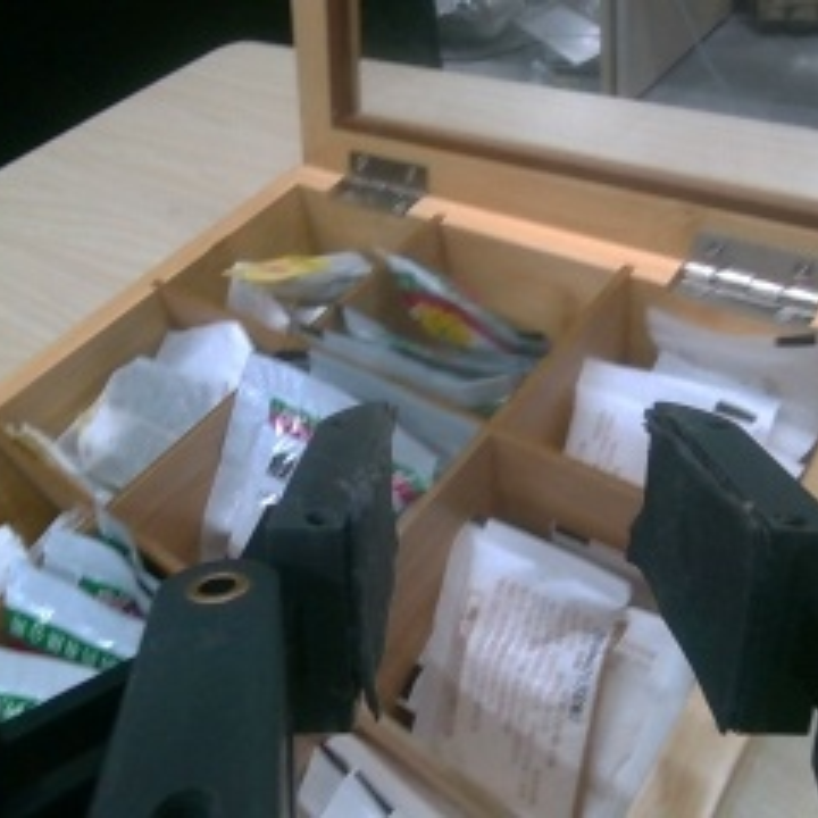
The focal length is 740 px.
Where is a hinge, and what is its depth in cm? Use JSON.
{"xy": [741, 274], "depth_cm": 20.5}
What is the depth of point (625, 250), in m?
0.223
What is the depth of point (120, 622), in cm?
15.9
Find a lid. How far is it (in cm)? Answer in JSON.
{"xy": [645, 175], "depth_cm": 21.7}
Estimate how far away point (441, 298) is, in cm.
23.1
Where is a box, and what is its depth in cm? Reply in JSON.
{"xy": [581, 233], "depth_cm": 23.1}
